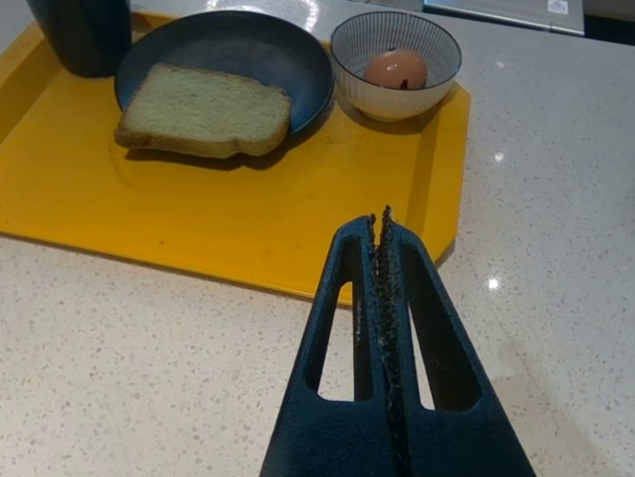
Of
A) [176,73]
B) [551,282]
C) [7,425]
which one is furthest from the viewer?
[176,73]

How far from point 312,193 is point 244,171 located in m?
0.06

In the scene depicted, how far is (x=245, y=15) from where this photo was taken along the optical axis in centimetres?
57.8

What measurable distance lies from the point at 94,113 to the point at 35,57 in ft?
0.28

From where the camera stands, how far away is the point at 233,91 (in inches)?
19.56

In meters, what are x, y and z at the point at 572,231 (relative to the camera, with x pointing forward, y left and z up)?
(0.448, -0.208, 0.005)

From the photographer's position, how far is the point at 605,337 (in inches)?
15.39

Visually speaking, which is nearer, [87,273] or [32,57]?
[87,273]

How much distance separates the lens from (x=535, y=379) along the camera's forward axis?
0.37 metres

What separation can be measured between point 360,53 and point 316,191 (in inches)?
5.93

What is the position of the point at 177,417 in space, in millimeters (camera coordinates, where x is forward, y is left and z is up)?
(345, 89, -114)

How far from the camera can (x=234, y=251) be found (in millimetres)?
422

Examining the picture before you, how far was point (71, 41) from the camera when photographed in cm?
50.7

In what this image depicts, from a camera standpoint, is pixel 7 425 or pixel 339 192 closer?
pixel 7 425

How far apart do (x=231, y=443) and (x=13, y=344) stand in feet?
0.55

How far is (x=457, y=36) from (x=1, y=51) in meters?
0.48

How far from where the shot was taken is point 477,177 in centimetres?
48.1

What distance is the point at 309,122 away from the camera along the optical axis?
489 millimetres

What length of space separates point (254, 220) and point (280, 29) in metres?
0.23

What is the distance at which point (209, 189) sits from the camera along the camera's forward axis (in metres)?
0.46

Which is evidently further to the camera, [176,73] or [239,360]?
[176,73]

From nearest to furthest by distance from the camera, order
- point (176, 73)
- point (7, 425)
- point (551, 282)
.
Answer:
point (7, 425)
point (551, 282)
point (176, 73)

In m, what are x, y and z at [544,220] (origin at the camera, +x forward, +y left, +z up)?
(0.455, -0.187, 0.014)
